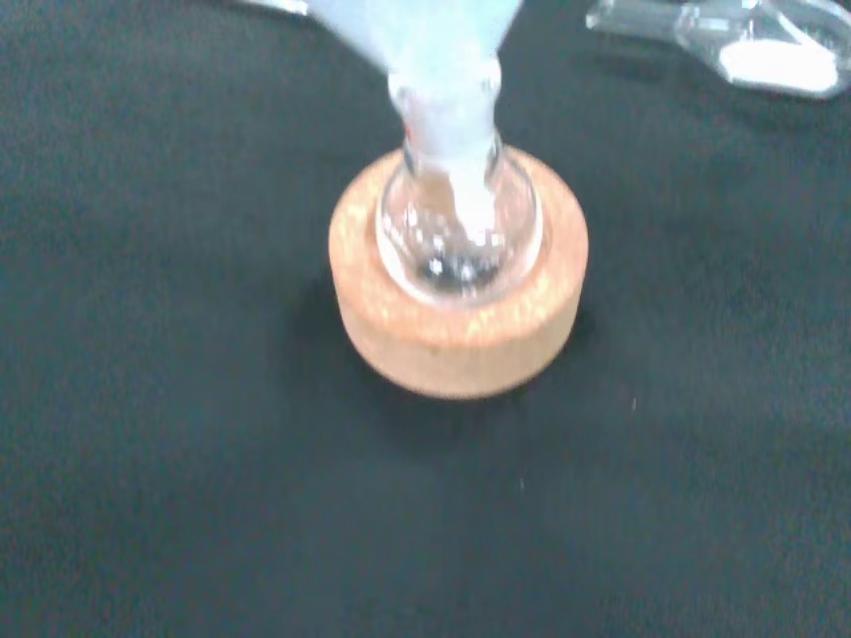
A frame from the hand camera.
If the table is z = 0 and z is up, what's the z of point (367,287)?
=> around 0.031 metres
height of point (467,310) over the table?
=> around 0.031 metres
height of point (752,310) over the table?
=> around 0.000 metres
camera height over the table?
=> around 0.224 metres
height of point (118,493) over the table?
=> around 0.000 metres
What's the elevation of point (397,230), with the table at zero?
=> around 0.040 metres
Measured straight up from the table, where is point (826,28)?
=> around 0.015 metres
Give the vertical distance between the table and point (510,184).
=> around 0.051 metres
